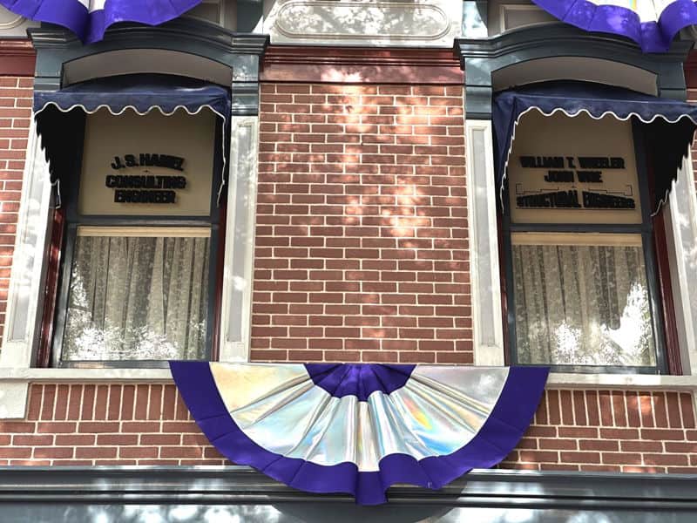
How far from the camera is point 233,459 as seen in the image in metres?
6.65

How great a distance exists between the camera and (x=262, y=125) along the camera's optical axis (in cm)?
791

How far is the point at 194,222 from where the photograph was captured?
8.05 meters

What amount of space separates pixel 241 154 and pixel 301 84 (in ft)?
2.66

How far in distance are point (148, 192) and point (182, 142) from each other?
54cm

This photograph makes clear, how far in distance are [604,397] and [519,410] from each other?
63cm

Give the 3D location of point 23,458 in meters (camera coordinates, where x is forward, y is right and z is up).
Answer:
(6.80, -2.20, -1.34)

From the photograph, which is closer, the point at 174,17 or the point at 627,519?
the point at 627,519

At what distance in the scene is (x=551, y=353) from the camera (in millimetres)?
7766

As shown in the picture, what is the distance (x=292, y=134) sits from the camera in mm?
7891

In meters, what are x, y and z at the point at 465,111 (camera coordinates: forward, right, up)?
(7.97, 0.93, 1.19)

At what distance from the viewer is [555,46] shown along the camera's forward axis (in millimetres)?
8102

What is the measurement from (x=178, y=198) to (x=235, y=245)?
100cm

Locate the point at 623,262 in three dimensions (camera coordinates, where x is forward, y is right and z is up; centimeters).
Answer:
(810, 222, -1)

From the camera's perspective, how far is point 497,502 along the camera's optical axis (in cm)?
664

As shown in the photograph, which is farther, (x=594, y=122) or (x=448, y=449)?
(x=594, y=122)

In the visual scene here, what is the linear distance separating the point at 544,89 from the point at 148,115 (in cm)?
332

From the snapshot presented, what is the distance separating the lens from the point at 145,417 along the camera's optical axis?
22.6 ft

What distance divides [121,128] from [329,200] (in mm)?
2033

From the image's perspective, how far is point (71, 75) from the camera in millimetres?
8156
